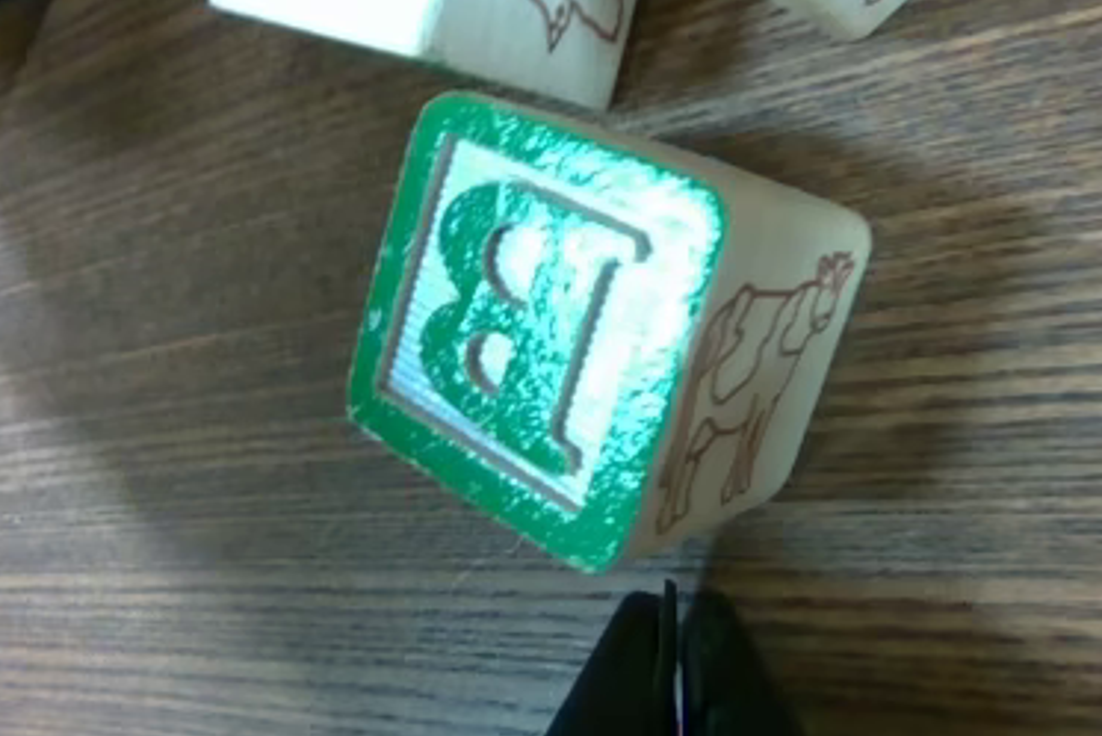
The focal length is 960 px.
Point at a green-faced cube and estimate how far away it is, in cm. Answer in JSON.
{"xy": [618, 285], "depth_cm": 6.7}
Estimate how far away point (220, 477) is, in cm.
13.5
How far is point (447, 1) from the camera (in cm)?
7.8
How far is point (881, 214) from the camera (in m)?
0.089
